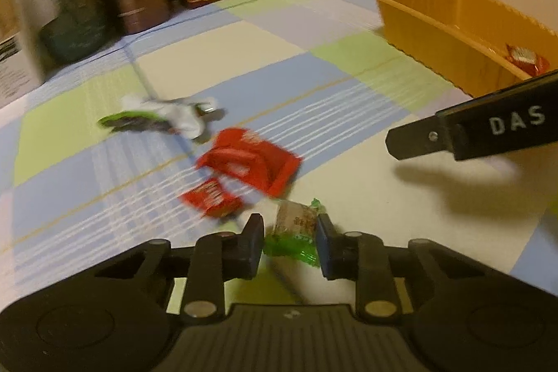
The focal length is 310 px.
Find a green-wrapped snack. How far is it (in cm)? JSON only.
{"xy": [295, 230], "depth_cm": 14.6}
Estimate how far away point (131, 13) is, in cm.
40.9
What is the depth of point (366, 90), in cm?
28.3
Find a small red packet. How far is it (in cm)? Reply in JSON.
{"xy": [211, 199], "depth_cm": 18.5}
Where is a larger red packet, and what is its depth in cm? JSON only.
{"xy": [254, 162], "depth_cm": 19.7}
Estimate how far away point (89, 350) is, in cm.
4.0
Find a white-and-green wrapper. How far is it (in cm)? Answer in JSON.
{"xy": [163, 113], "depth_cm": 24.3}
